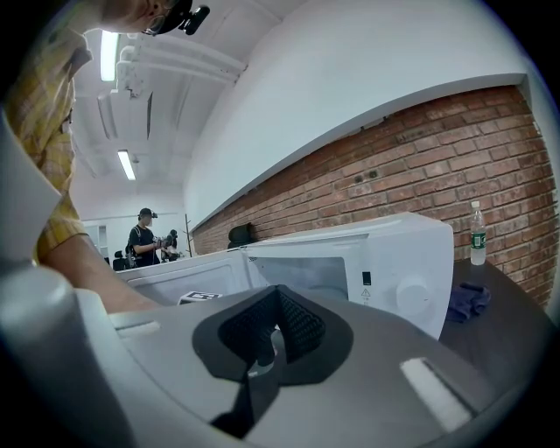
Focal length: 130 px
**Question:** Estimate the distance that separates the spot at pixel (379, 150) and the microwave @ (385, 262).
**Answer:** 0.611 metres

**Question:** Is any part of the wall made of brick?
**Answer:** Yes, a section of the wall is red-brown brick.

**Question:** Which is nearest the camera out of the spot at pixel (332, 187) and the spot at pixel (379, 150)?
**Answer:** the spot at pixel (379, 150)

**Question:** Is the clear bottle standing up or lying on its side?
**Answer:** The bottle is standing upright.

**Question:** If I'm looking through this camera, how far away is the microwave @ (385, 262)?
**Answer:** 0.131 metres

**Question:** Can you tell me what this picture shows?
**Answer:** A wide-angle view from a gripper shows a white microwave and a clear bottle on a dark table beside a brick wall, with a person in a yellow plaid shirt close by and others in the background.

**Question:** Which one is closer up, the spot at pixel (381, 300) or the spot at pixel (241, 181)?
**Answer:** the spot at pixel (381, 300)

